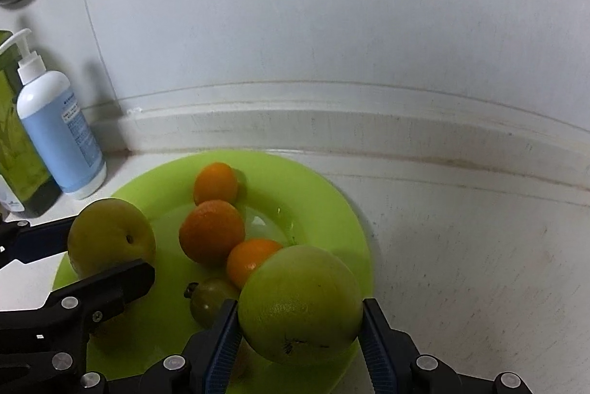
**Question:** Do you know how wide the large green fruit seen at x=302, y=303 is?
**Answer:** about 4.6 centimetres

**Question:** The green plate or the large green fruit seen at x=302, y=303, farther from camera?
**Answer:** the green plate

